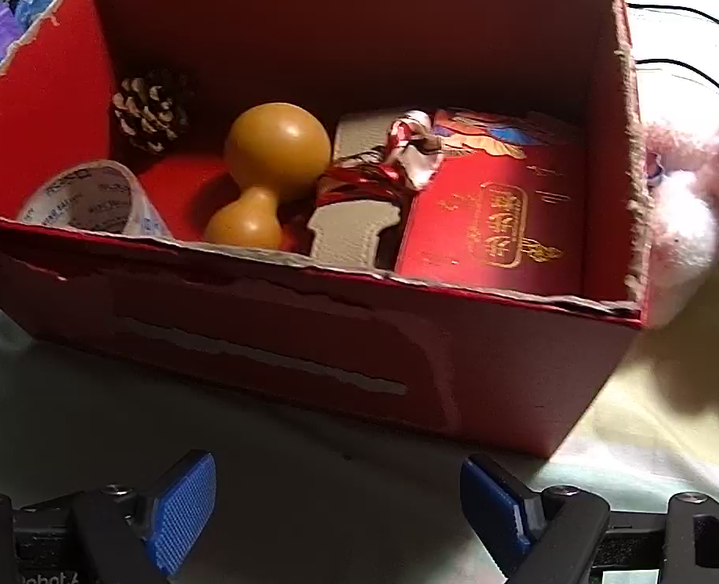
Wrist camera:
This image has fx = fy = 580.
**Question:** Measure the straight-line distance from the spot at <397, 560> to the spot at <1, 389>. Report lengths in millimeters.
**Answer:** 242 mm

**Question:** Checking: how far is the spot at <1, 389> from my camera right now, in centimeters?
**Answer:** 29.4 cm

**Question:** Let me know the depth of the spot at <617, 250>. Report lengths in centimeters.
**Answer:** 17.1 cm

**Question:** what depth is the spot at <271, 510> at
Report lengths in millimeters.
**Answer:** 248 mm

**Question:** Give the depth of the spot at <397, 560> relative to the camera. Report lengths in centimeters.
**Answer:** 23.2 cm

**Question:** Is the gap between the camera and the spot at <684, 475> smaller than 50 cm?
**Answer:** Yes

